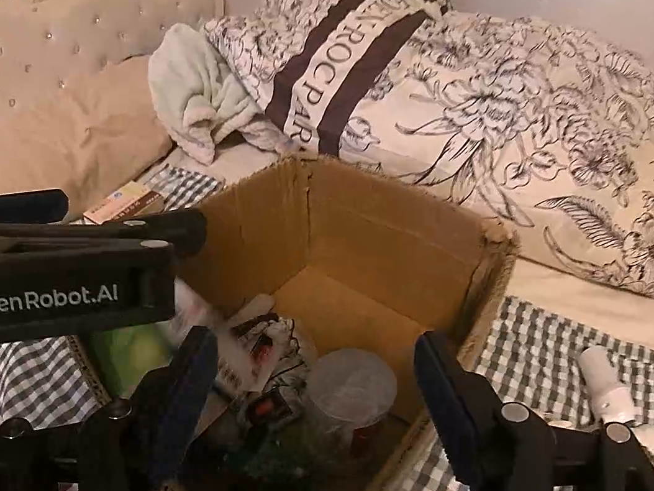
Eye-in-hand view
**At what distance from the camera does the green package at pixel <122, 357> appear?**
Close to 19.7 cm.

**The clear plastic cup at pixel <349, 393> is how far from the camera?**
That's 23.5 cm.

